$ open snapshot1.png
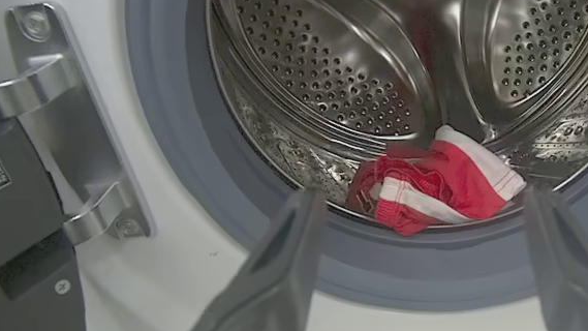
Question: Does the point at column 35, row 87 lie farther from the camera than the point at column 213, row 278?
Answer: no

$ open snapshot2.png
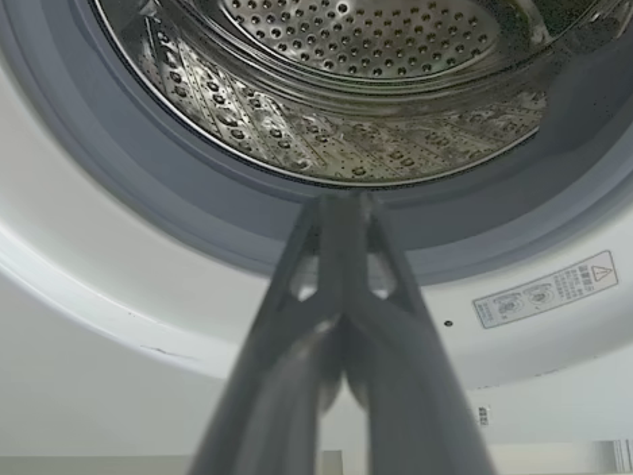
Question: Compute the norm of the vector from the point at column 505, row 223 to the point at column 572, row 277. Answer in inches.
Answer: 2.2 inches

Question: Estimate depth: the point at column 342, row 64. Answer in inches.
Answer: 28.9 inches

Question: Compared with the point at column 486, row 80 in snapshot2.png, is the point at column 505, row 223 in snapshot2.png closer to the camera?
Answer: yes

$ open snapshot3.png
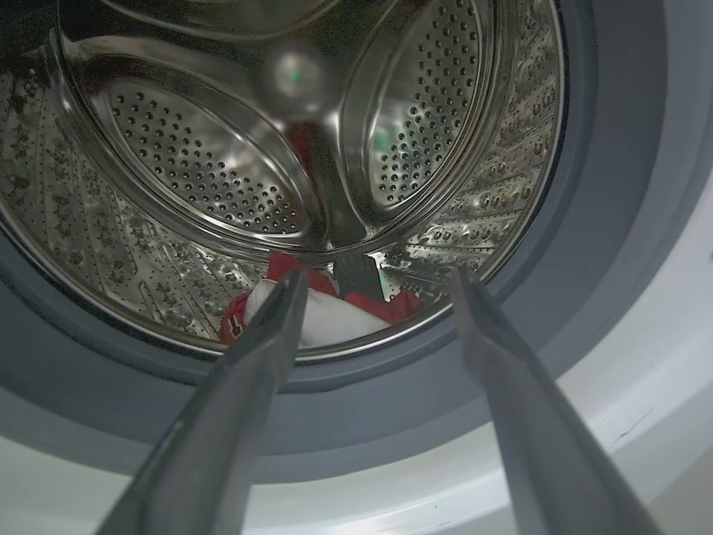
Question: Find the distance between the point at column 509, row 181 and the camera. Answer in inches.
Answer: 17.2 inches

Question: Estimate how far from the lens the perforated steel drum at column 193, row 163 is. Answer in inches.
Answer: 19.9 inches

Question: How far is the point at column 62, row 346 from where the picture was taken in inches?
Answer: 8.0 inches

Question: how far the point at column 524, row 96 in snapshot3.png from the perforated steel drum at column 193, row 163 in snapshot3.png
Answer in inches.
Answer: 17.2 inches

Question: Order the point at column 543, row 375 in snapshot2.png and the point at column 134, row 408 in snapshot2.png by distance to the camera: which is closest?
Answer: the point at column 543, row 375 in snapshot2.png

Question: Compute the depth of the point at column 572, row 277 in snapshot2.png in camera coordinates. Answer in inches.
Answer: 14.6 inches

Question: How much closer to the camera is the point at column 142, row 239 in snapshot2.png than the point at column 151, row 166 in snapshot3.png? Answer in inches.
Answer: 4.2 inches

